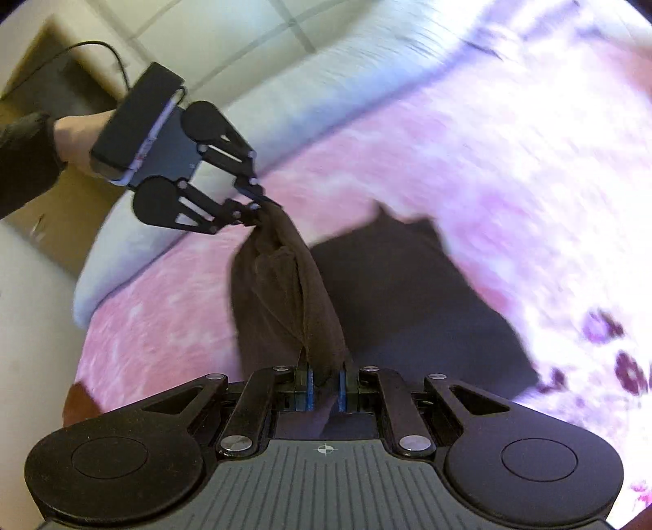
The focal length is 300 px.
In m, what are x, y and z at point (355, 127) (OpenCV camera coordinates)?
(0.087, -0.317, 0.564)

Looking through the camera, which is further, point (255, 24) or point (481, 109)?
point (255, 24)

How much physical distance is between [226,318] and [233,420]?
0.395 metres

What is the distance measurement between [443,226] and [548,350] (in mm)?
189

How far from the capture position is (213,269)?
0.525 m

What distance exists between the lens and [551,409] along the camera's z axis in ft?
0.614

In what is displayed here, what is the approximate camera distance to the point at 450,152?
39.8cm

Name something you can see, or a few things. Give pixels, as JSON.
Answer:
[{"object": "dark sleeve", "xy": [24, 162]}]

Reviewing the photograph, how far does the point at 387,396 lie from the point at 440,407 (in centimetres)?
1.5

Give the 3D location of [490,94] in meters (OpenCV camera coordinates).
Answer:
(0.328, -0.348, 0.417)

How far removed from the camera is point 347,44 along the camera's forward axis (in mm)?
549

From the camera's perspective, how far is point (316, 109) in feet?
1.924

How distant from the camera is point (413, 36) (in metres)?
0.515

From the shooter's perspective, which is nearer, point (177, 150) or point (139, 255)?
point (177, 150)

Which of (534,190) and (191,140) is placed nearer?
(191,140)

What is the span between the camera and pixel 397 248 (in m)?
0.343

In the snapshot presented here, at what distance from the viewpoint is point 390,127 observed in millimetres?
503

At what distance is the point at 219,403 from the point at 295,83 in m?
0.682
